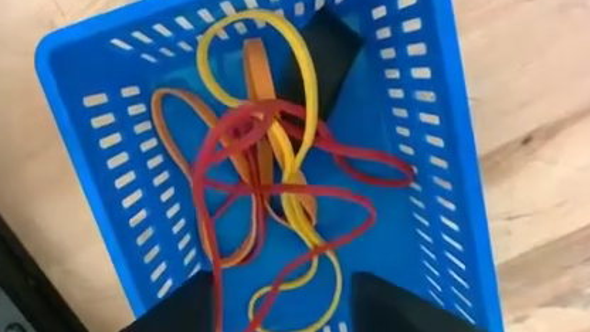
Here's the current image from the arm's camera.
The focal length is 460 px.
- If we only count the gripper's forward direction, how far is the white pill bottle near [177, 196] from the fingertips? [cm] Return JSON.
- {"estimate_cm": null}
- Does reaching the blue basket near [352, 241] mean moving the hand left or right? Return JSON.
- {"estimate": "right"}
